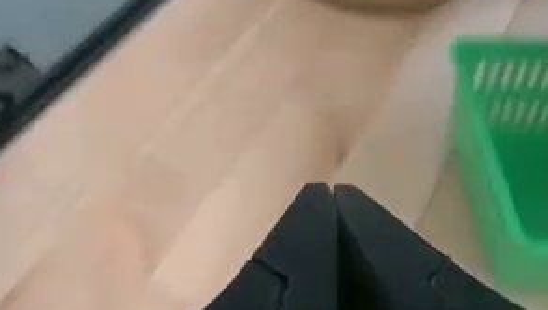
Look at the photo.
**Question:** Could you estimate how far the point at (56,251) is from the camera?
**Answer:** 0.275 m

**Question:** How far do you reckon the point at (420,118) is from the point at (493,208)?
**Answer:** 0.089 m

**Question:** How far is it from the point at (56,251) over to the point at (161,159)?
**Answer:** 0.066 m

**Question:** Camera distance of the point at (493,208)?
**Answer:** 0.255 m

